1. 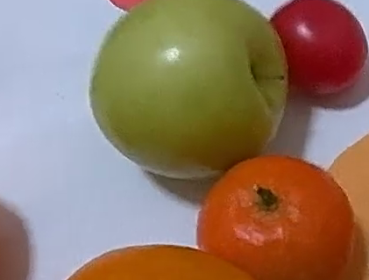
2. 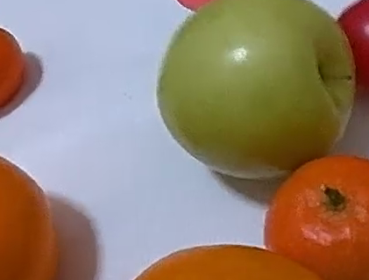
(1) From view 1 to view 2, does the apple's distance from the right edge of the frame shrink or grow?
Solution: shrink
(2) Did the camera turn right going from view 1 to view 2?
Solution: no
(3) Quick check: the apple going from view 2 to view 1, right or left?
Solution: left
